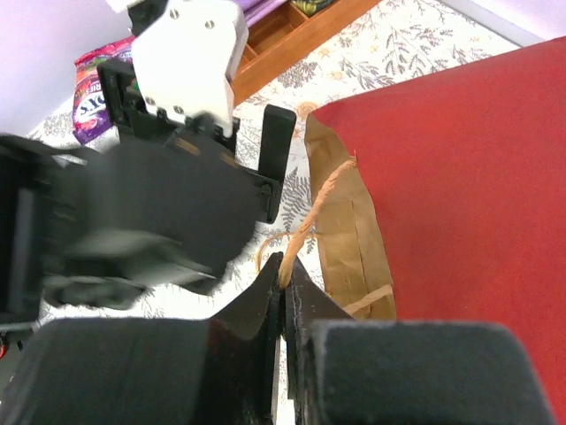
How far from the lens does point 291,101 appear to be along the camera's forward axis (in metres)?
0.479

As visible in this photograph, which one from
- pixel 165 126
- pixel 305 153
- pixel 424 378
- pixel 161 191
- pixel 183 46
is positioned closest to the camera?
pixel 424 378

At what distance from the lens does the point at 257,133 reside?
47.6 centimetres

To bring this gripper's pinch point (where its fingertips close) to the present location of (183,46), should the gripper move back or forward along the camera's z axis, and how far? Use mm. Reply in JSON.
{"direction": "forward", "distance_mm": 34}

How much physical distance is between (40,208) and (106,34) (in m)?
0.575

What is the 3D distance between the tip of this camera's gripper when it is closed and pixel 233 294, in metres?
0.284

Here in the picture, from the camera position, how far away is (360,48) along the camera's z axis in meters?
0.481

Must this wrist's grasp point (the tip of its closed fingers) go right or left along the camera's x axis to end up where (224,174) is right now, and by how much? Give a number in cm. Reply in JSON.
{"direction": "left", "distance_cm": 2.4}

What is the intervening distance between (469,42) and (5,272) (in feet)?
1.748

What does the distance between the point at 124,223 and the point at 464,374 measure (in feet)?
0.354

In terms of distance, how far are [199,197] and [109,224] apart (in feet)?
0.105

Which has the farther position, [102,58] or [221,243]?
[102,58]

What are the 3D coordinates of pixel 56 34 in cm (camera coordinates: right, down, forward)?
(-36.8, -29.2, 54.7)

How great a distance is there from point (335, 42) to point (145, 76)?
0.371 meters

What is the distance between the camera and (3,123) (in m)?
0.590

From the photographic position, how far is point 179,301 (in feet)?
1.403

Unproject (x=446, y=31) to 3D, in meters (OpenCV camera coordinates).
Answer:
(0.215, -0.249, 0.461)

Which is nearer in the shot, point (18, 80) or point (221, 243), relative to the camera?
point (221, 243)

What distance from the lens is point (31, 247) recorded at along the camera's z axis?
14.7 centimetres

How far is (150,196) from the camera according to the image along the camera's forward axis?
11.6cm

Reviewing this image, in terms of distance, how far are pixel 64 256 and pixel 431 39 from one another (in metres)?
0.501

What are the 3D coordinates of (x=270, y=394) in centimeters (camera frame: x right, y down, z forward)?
(-0.3, 3.3, 6.5)

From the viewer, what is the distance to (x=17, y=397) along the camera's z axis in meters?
0.030

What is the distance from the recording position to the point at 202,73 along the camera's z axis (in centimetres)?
18.9

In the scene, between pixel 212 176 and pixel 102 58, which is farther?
pixel 102 58

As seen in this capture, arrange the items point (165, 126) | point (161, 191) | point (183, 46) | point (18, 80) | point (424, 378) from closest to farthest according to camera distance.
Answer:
point (424, 378) < point (161, 191) < point (183, 46) < point (165, 126) < point (18, 80)

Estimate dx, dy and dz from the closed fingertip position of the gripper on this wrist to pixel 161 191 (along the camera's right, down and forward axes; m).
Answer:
(-0.042, -0.027, -0.030)
